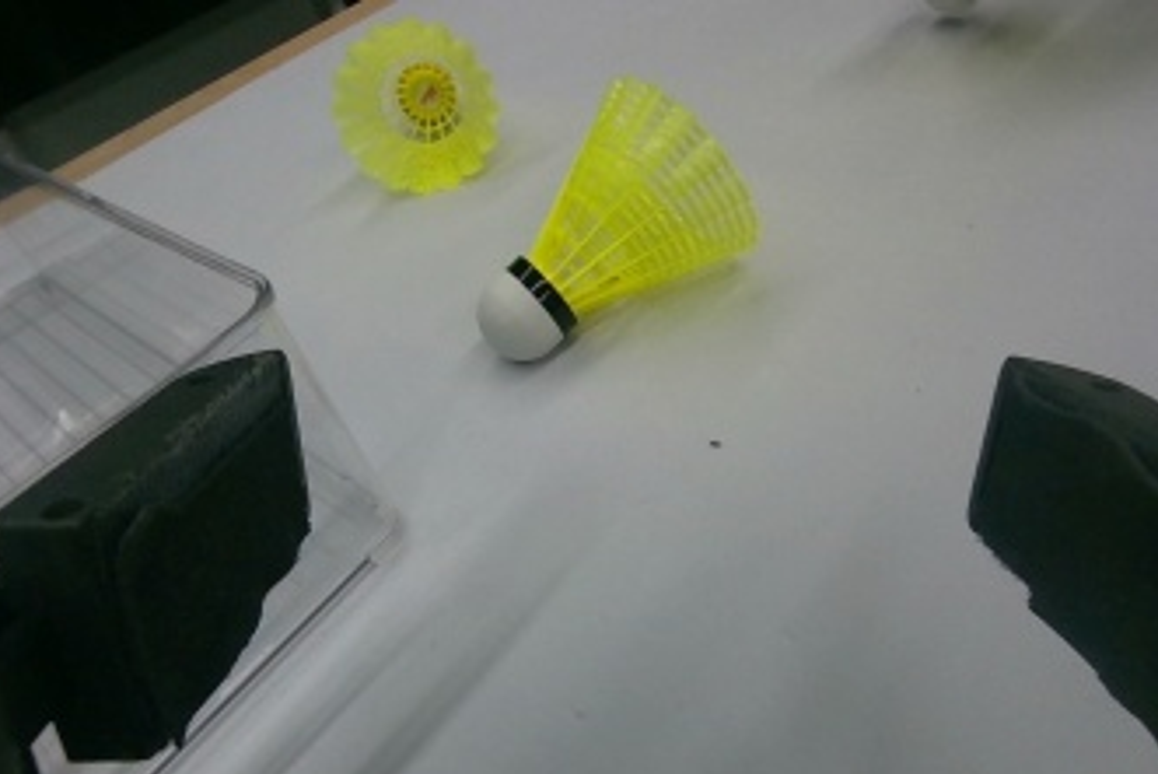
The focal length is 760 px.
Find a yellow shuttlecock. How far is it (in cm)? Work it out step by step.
Location: (411, 85)
Edge pixels: (347, 150), (478, 68)
Size in the image = sqrt((478 - 347)**2 + (150 - 68)**2) = 155 px
Physical size ~ 6.2 cm
Depth = focal length * physical size / size in the image = 760 * 6.2 / 155 = 30.4 cm
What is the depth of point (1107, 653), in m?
0.076
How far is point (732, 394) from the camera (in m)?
0.208
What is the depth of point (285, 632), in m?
0.181
